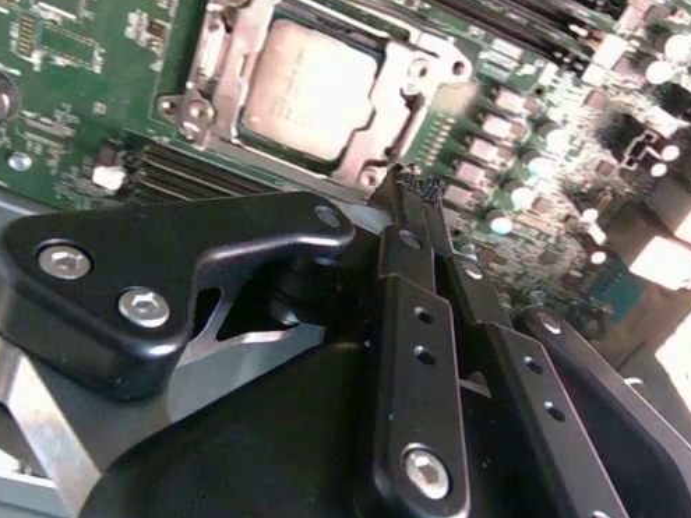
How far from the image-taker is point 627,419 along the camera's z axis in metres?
0.098

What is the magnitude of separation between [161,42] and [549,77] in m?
0.142

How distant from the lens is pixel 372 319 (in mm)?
94

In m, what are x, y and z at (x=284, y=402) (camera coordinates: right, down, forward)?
(-0.008, 0.019, 0.075)

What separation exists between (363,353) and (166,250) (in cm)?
3.5

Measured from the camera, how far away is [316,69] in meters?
0.193

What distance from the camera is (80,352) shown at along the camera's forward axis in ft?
0.228

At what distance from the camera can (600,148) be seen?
0.695 ft

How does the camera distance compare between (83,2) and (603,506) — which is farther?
(83,2)

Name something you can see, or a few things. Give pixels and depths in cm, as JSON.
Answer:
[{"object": "board", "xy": [57, 18], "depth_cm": 19.6}, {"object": "chip", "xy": [313, 88], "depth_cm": 19.6}]

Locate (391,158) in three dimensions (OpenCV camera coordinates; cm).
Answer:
(1.8, -3.9, 21.4)

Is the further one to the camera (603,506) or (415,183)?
(415,183)

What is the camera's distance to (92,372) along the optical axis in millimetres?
70

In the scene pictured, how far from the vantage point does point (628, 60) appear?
0.193m

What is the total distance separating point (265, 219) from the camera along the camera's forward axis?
0.340 feet

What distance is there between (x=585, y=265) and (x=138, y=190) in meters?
0.194

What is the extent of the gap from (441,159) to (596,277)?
9.2 cm
